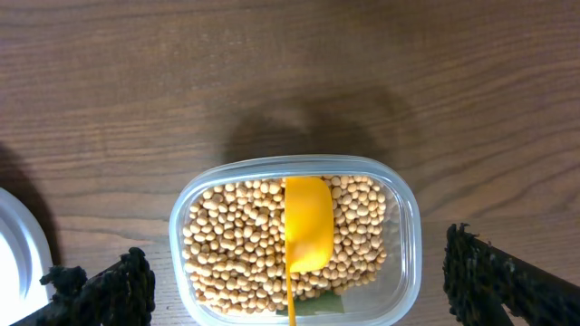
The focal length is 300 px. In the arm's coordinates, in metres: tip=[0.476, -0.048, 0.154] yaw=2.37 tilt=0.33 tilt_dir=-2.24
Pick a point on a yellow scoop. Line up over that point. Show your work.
Yellow scoop: pixel (307, 222)
Where the gripper would land: (293, 198)
Error right in the picture ≈ 0.010 m
Error up in the picture ≈ -0.016 m
Picture right, in the arm's axes = (cos(yaw), sin(yaw)) = (cos(2.37), sin(2.37)) = (-0.717, 0.697)
Picture up, in the arm's axes = (-sin(yaw), cos(yaw)) = (-0.697, -0.717)
Move = error right × picture right + error up × picture up = 0.010 × (-0.717, 0.697) + (-0.016) × (-0.697, -0.717) = (0.004, 0.018) m
Target = tip + move = (0.476, -0.048) + (0.004, 0.018) = (0.480, -0.030) m
Length of the move = √(0.004² + 0.018²) = 0.018 m
Lined up already (within 0.02 m)? 0.018 < 0.02, so yes
